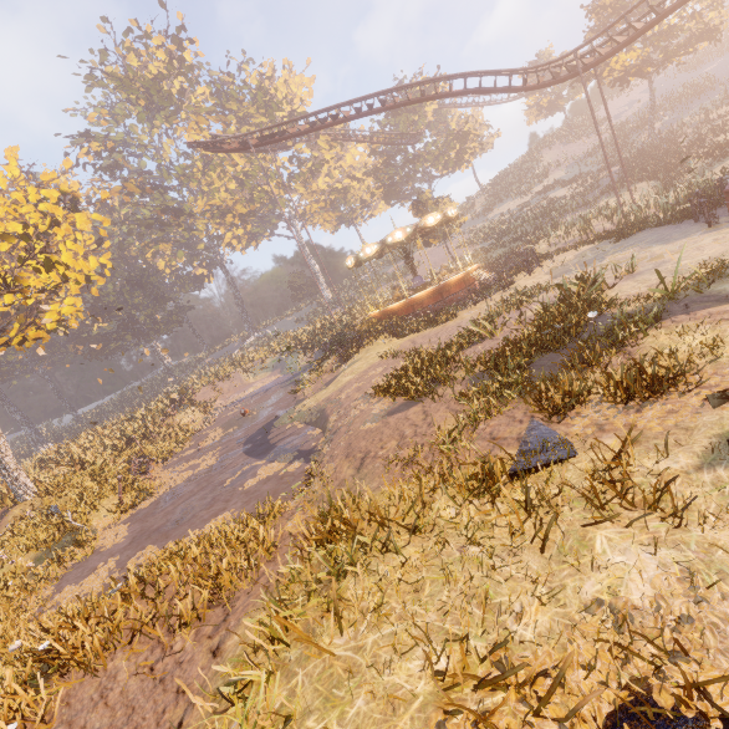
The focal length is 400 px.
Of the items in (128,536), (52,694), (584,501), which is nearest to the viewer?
(584,501)

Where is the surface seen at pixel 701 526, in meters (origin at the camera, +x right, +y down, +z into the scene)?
(2.76, 1.33, 3.15)

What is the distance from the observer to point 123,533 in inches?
452

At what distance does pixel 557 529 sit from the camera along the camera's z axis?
11.0 feet

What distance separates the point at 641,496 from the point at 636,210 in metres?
24.1

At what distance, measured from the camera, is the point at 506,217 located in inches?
1928

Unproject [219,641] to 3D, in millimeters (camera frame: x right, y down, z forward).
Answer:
(-1649, 3159, 4468)

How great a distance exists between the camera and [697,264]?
9477 millimetres

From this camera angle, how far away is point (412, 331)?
19.4 m

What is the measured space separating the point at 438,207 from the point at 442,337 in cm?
2916

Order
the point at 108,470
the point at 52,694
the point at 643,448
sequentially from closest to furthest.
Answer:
the point at 643,448 < the point at 52,694 < the point at 108,470

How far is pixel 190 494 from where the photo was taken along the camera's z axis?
12136 millimetres

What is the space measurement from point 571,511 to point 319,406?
36.7 feet

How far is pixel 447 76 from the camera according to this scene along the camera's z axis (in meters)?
24.9

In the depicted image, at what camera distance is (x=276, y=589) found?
3881 millimetres

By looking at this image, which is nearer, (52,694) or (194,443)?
(52,694)

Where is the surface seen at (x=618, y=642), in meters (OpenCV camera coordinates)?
(1.73, 1.89, 2.59)

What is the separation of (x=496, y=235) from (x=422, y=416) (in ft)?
123

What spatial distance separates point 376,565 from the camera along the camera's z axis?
3.87 m

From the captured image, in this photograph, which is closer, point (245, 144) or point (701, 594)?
point (701, 594)

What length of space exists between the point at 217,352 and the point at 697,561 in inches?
2885

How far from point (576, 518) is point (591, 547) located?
42 cm

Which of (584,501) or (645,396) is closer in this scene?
(584,501)
